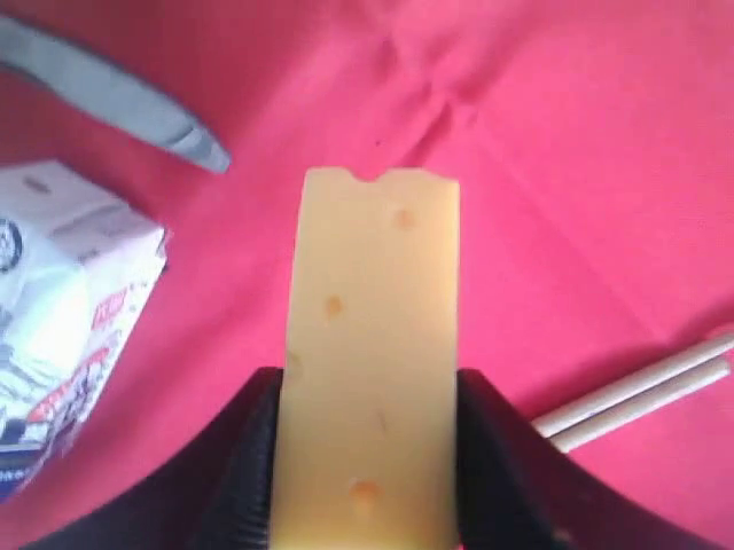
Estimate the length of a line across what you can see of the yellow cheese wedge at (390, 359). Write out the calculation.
Real size ≈ 2.9 cm
Edge pixels: (286, 359), (454, 359)
Size in the image = 454 - 286 = 168 px
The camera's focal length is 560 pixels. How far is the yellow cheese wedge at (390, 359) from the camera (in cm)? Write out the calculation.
Distance from the camera = focal length * real size / size in the image = 560 * 2.9 / 168 = 9.7 cm
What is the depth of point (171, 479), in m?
0.075
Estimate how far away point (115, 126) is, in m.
0.182
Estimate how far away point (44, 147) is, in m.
0.187
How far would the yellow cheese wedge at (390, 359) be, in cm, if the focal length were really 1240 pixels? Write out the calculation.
Distance from the camera = focal length * real size / size in the image = 1240 * 2.9 / 168 = 21.4 cm
